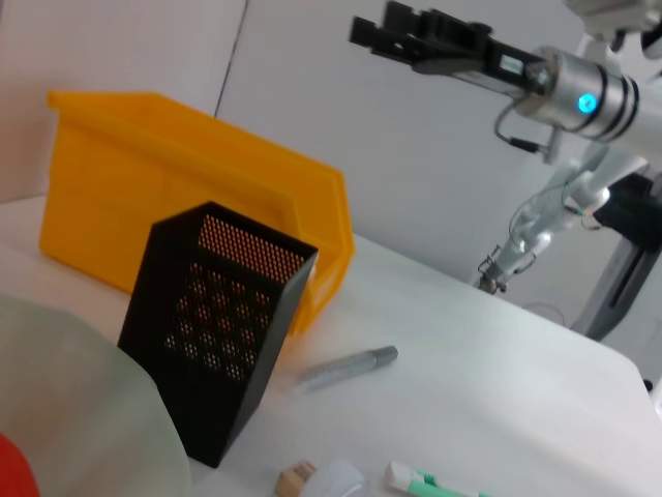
Point to a yellow bin, then give the depth in m. Answer "skip" if you can't see it.
(156, 175), 0.42 meters
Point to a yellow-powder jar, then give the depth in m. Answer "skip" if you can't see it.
skip
